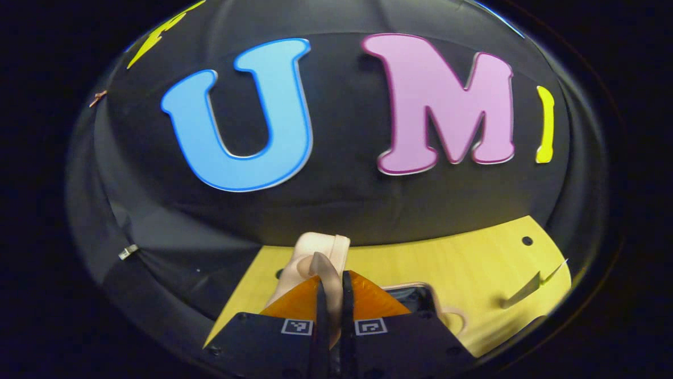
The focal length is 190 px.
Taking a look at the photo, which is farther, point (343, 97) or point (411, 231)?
point (411, 231)

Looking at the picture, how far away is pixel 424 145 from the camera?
11.59 inches

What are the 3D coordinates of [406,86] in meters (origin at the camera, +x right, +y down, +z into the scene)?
(0.112, -0.188, 0.233)

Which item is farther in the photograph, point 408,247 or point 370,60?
point 408,247

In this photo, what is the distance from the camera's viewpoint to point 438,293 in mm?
334

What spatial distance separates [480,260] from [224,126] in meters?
0.751

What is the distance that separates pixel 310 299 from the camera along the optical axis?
0.088m

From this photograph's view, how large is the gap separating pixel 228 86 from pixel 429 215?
0.532m

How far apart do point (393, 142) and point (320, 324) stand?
304 mm

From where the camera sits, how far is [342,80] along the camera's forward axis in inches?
9.23

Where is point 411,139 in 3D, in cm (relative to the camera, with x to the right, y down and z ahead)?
(13.2, -9.9, 29.0)

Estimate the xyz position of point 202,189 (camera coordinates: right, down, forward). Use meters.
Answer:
(-0.340, 0.000, 0.372)

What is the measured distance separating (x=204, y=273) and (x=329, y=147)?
710 mm

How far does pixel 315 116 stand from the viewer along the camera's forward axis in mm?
270

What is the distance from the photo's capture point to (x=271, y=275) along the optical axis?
486mm

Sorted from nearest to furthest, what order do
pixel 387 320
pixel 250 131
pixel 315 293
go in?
1. pixel 387 320
2. pixel 315 293
3. pixel 250 131

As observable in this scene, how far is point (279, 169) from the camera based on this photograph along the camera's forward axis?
1.049 feet

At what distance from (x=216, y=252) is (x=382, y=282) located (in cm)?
56.8

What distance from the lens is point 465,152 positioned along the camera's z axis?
0.964 feet

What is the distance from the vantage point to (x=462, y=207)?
0.384 metres

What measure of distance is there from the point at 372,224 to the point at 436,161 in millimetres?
229

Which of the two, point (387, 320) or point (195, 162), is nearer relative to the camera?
point (387, 320)

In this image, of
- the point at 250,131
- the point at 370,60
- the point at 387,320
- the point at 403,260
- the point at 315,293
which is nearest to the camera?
the point at 387,320
